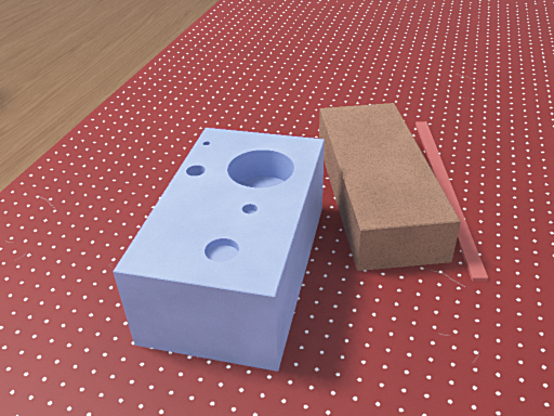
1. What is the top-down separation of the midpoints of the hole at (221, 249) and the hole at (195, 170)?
About 9 cm.
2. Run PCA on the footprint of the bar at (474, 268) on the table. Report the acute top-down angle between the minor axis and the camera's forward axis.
About 89°.
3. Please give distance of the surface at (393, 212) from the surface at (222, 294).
About 15 cm.
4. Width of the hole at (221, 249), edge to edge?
About 2 cm.
